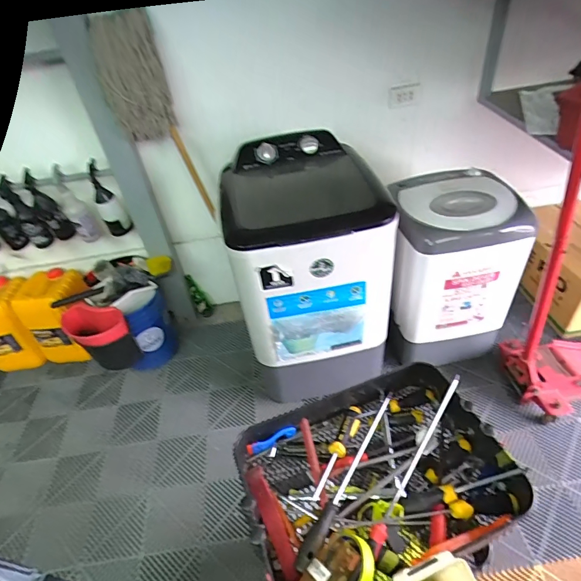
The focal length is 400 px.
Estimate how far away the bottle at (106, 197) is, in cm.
159.6
